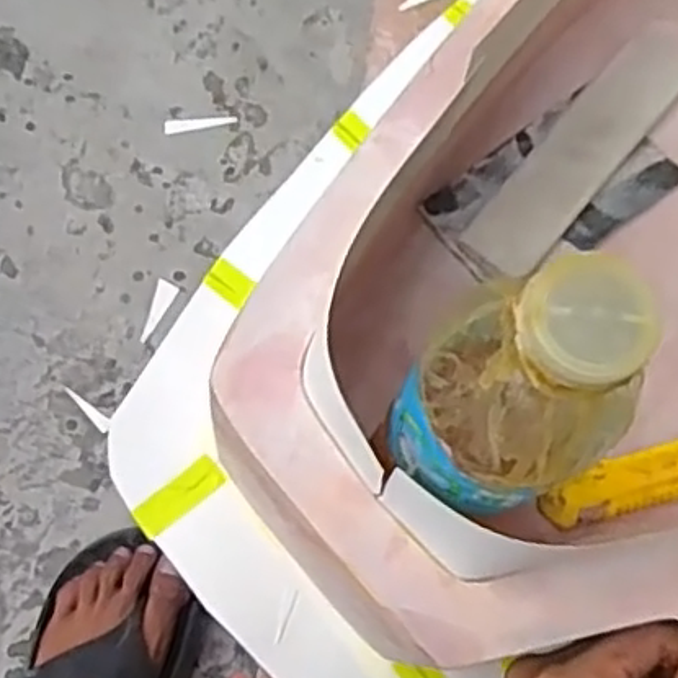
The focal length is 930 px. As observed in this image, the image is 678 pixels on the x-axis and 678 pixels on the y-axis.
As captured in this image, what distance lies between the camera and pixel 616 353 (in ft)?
0.724

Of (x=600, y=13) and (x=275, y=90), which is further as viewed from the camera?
(x=275, y=90)

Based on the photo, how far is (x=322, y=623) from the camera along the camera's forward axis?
0.447 metres

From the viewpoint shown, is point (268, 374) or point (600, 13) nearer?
point (268, 374)

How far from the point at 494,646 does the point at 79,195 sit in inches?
21.89

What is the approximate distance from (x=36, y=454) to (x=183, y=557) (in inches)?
11.42

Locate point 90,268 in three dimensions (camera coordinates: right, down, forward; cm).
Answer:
(-20.1, -5.7, 74.1)

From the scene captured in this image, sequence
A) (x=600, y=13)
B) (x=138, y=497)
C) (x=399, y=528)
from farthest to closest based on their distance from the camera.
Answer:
(x=600, y=13)
(x=138, y=497)
(x=399, y=528)

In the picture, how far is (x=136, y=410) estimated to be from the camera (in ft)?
1.522

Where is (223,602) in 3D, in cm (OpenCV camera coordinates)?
(-5.7, 12.8, 44.3)

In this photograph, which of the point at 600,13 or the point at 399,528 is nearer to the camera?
the point at 399,528

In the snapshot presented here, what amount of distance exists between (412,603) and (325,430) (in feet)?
0.228

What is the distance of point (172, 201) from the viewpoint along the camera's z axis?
772 mm

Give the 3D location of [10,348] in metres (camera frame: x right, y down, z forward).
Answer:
(-0.260, 0.008, 0.715)

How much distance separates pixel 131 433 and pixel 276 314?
14.1cm

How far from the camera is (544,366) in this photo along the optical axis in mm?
222

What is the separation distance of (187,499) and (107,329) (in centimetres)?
30.6

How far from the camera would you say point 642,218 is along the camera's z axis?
47.4cm

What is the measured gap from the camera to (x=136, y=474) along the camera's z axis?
456 millimetres

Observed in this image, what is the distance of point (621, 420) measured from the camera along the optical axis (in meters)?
0.262

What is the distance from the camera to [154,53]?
807mm

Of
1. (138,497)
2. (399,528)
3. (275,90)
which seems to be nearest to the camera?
(399,528)

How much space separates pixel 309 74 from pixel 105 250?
23.9 centimetres
